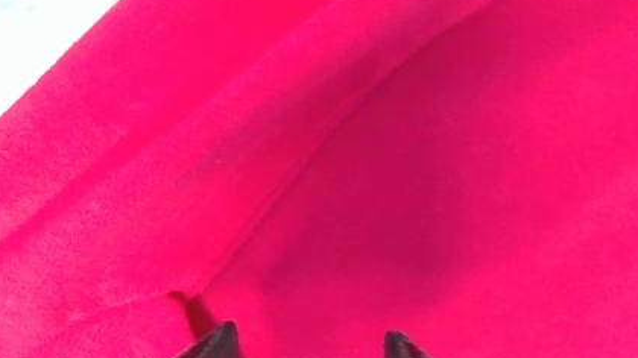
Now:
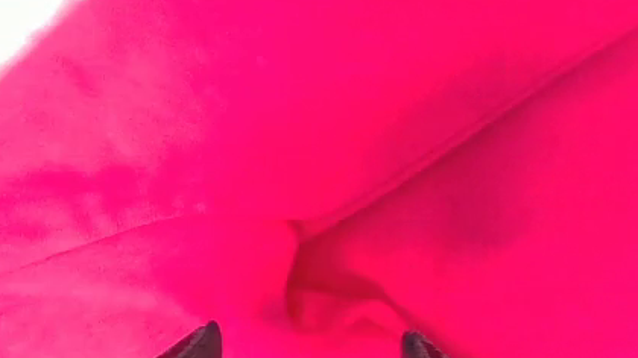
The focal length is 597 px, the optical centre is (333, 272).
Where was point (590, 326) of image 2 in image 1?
out of view
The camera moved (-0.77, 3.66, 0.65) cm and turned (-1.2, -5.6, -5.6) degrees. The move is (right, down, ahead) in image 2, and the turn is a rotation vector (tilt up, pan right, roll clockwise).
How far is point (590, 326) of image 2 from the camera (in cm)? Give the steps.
Same point in image 1: out of view, so can't triangulate
Depth ≈ 18.6 cm
